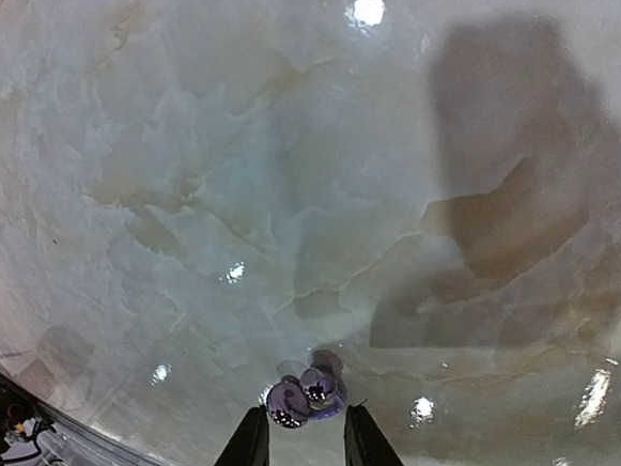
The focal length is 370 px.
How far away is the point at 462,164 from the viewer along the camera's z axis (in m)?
0.078

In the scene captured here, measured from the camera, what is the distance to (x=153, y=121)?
0.101 metres

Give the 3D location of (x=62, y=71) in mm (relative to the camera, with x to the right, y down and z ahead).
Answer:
(-92, -60, 104)

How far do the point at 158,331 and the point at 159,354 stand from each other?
0.057 ft

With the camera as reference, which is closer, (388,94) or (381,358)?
(388,94)

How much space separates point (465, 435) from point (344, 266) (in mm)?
85

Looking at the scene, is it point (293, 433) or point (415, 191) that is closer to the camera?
point (415, 191)

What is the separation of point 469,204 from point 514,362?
0.179ft

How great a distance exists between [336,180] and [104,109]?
3.27 inches

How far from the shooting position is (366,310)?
0.105 meters

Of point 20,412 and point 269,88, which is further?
point 20,412

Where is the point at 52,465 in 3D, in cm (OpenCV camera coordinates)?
(-59.1, 53.7, 57.2)

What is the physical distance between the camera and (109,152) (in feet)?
0.370

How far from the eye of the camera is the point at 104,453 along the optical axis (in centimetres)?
32.2

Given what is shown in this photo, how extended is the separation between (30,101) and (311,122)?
5.02 inches

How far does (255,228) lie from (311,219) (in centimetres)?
1.8

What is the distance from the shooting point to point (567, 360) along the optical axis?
0.089 meters

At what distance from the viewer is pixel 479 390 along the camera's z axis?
0.104 m

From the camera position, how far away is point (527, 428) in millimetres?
105

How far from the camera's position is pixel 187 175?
0.105 m

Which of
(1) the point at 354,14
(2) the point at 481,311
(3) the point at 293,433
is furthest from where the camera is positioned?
(3) the point at 293,433

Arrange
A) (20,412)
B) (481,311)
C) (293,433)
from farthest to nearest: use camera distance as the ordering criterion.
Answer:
(20,412)
(293,433)
(481,311)

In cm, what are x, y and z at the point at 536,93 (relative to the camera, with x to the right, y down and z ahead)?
(4.9, -3.0, 6.5)
